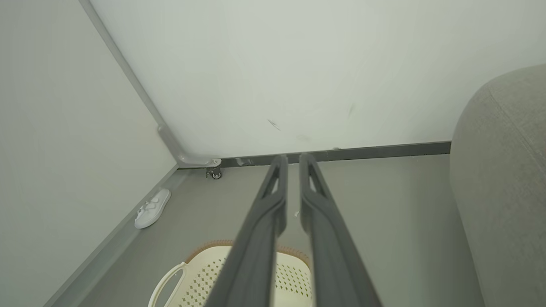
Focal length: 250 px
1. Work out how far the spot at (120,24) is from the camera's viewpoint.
0.755 meters
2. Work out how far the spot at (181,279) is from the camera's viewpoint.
0.491 meters
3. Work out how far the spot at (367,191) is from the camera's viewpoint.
0.694 meters
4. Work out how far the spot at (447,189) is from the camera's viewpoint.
0.610 meters
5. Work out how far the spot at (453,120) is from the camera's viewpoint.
0.637 meters
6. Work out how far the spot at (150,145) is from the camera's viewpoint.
0.919 meters
